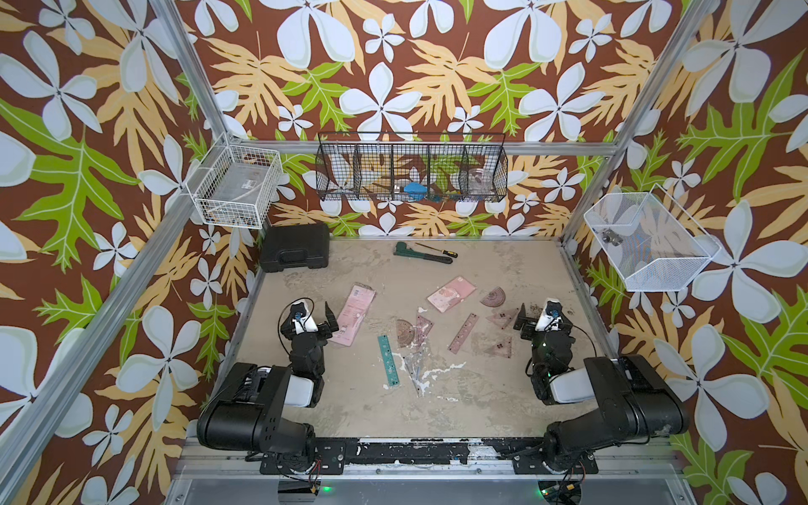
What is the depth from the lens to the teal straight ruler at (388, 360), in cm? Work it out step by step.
Real size ≈ 15.9 cm
Edges: (382, 334), (395, 386)
Size in the image = √((395 - 382)² + (386 - 334)²) = 54 px
Focal length ≈ 310 px
Depth = focal length × real size / size in the image = 310 × 15.9 / 54 = 91.3 cm
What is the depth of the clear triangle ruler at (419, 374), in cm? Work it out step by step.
Real size ≈ 11.6 cm
Edges: (419, 353), (419, 395)
Size in the image = 395 - 353 = 42 px
Depth = focal length × real size / size in the image = 310 × 11.6 / 42 = 85.6 cm
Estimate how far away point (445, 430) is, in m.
0.801
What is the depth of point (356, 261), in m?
1.159
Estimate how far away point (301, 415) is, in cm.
82.9
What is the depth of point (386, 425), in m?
0.812
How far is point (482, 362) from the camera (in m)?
0.920
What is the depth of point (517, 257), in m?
1.177
